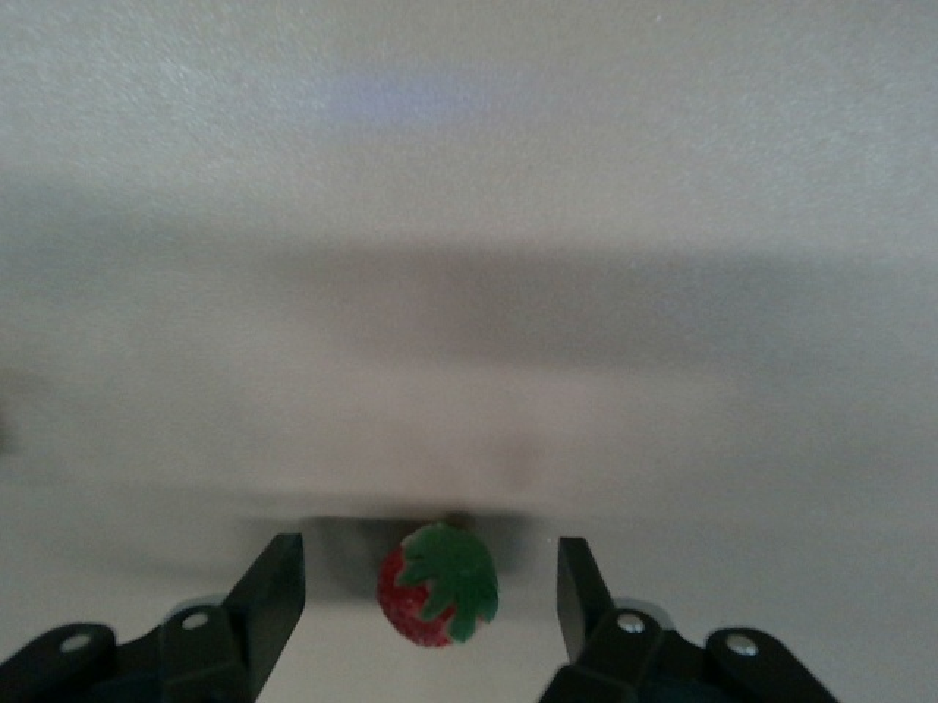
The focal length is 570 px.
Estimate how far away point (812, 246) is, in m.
0.143
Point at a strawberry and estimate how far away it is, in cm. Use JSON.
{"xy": [437, 582], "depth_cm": 14.4}
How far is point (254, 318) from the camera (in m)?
0.142
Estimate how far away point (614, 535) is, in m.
0.165
